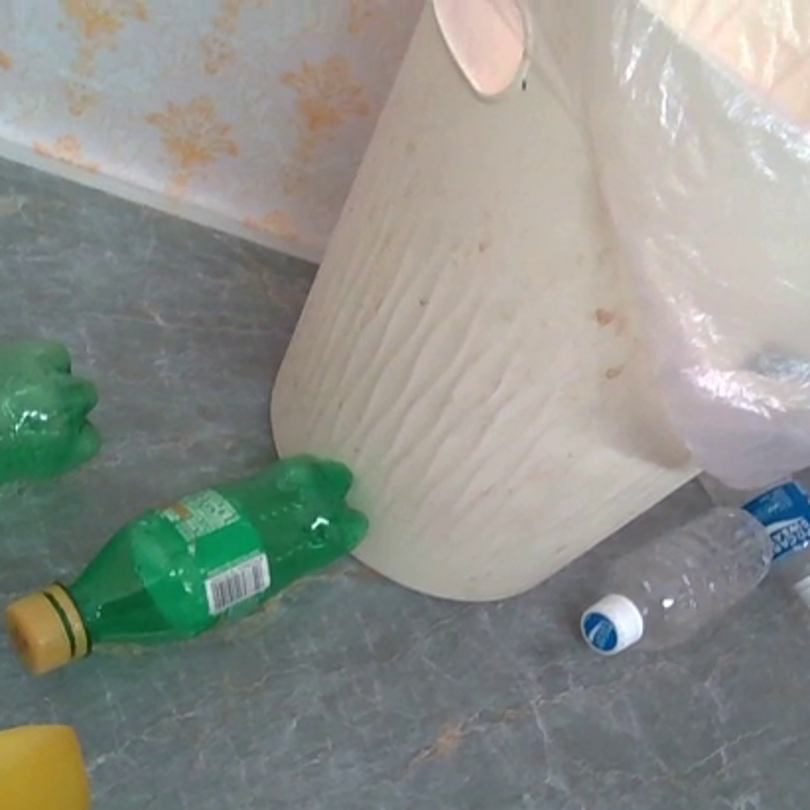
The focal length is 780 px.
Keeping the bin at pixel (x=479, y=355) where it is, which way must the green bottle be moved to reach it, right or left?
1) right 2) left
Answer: 1
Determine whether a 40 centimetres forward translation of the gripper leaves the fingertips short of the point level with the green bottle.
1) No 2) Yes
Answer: 1
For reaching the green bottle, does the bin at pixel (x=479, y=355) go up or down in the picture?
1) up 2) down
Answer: 2
